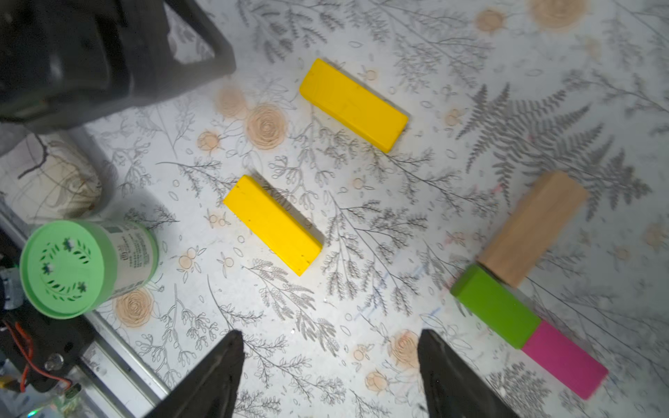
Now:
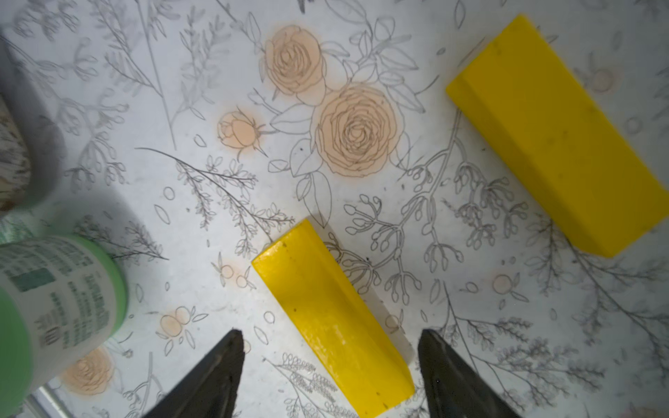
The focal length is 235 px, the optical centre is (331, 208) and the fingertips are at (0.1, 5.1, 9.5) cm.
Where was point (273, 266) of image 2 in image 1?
[234, 199]
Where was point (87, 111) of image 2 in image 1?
[129, 151]
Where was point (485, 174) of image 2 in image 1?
[333, 130]
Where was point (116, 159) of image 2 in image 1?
[145, 172]
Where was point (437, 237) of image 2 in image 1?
[319, 167]
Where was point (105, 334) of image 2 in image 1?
[147, 274]
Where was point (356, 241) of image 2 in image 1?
[278, 181]
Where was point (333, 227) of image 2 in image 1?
[265, 177]
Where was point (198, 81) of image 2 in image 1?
[184, 122]
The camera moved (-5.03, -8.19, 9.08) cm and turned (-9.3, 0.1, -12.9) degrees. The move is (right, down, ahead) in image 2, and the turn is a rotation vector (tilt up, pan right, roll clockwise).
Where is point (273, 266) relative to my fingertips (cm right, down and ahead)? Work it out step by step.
Same point in image 1: (234, 199)
Lens distortion: small
With the camera's turn undone = (234, 199) rotated by (9.3, -0.1, 12.9) degrees = (240, 138)
Disparity in y = 138 - 266 = -128 px
Pixels from centre = 138 - 208 = -70 px
Depth = (focal length × move down - pixels from centre × move ahead) / disparity = (235 × (-8.19) - (-70) × 9.08) / (-128) = (-1924.65 - (-635.6)) / (-128) = -1289.05 / (-128) = 10.1 cm
Right of the camera ≈ -2.5 cm
Down from the camera ≈ 2.3 cm
Offset = (right, down, depth) - fingertips = (-2.5, 2.3, 10.1) - (0.1, 5.1, 9.5) = (-2.6, -2.8, 0.6) cm
Between the fingers? no
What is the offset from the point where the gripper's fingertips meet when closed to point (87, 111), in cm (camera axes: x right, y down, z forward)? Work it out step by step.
Same point in image 1: (129, 151)
Lens distortion: small
With the camera's turn undone = (129, 151) rotated by (9.3, -0.1, 12.9) degrees = (137, 60)
Disparity in y = 60 - 111 = -51 px
Pixels from centre = 60 - 208 = -148 px
Depth = (focal length × move down - pixels from centre × move ahead) / disparity = (235 × (-8.19) - (-148) × 9.08) / (-51) = (-1924.65 - (-1343.84)) / (-51) = -580.81 / (-51) = 11.4 cm
Right of the camera ≈ -11.9 cm
Down from the camera ≈ -4.4 cm
Offset = (right, down, depth) - fingertips = (-11.9, -4.4, 11.4) - (0.1, 5.1, 9.5) = (-12.0, -9.5, 1.9) cm
Between the fingers? no
